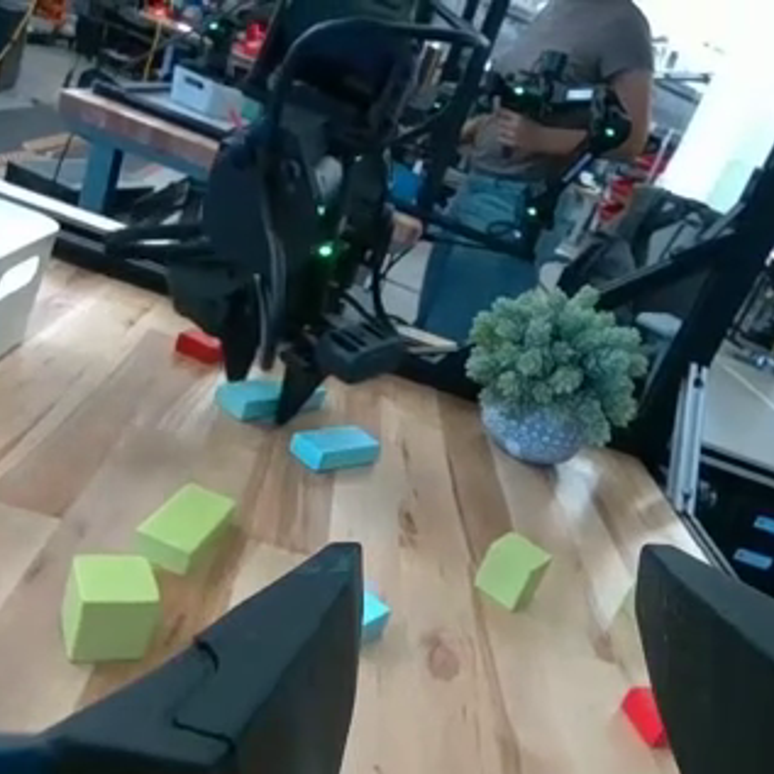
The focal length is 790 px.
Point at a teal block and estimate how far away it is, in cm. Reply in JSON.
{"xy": [335, 448], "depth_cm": 54.2}
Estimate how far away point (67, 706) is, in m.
0.293
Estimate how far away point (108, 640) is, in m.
0.315
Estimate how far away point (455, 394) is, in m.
0.779
